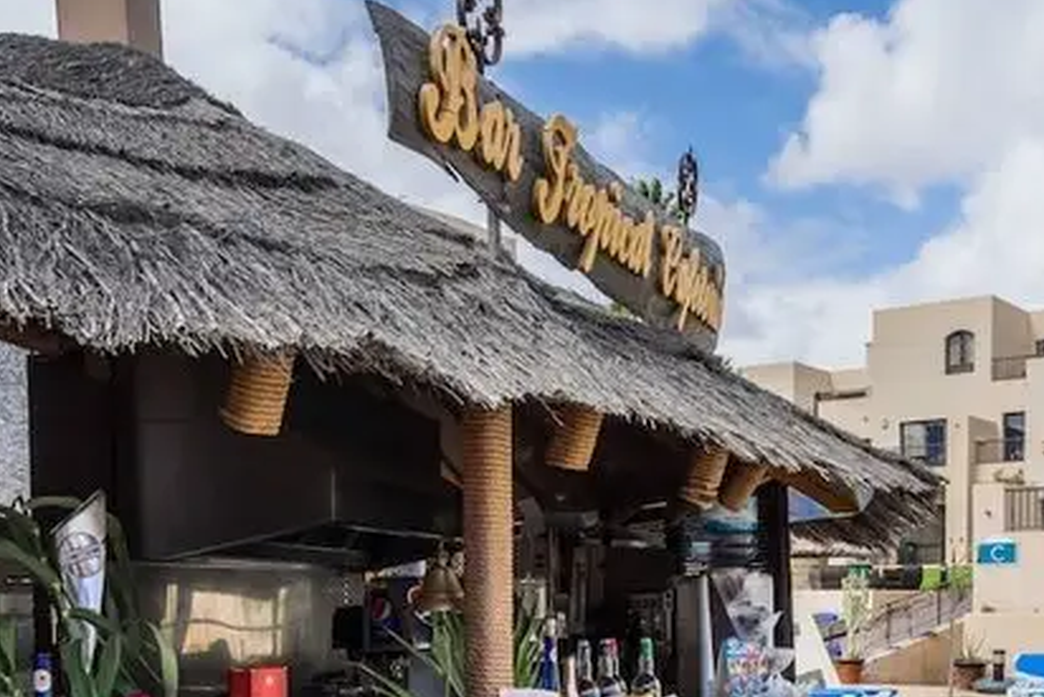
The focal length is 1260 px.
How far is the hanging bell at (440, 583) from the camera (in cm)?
401.2
